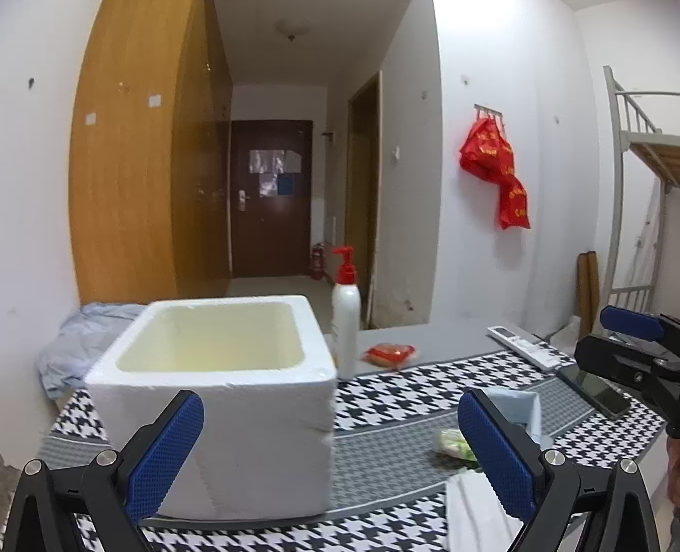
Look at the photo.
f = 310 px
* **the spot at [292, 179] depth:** 3.75 m
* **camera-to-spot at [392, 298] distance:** 2.05 m
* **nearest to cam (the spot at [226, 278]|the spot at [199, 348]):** the spot at [199, 348]
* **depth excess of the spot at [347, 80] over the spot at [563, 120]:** 1.21 m
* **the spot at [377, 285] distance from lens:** 2.28 m
